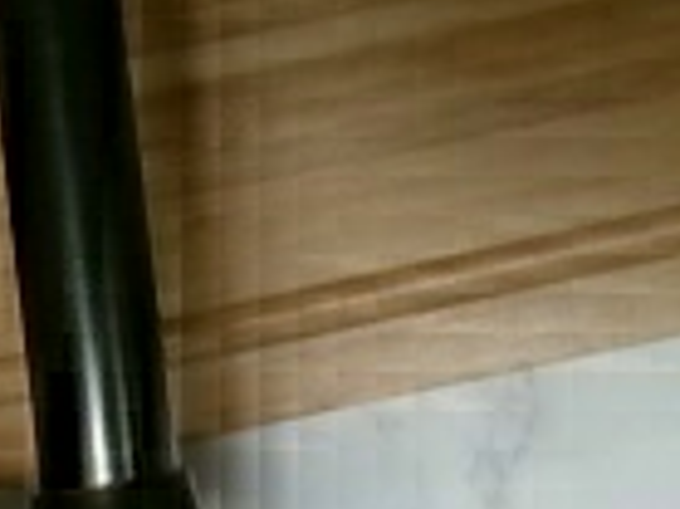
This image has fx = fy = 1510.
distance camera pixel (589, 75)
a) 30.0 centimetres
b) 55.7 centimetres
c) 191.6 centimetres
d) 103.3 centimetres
a)
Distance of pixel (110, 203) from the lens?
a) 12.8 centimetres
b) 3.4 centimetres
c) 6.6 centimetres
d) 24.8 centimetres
d)
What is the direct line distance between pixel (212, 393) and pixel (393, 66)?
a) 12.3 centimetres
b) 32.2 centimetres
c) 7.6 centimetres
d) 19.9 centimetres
c)
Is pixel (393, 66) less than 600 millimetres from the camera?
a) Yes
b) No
a)
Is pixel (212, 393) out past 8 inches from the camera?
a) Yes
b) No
a)
